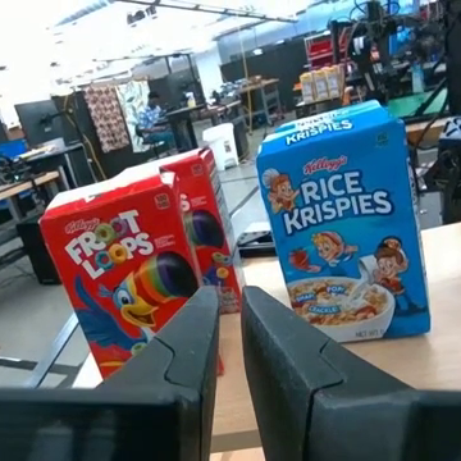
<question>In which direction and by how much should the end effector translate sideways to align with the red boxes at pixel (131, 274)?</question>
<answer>4.5 cm left</answer>
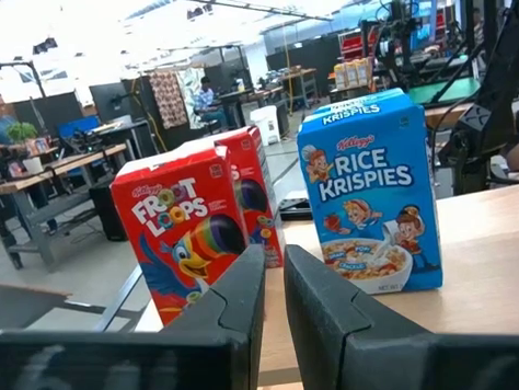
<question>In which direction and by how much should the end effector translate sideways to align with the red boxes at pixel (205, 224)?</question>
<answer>3.5 cm left</answer>
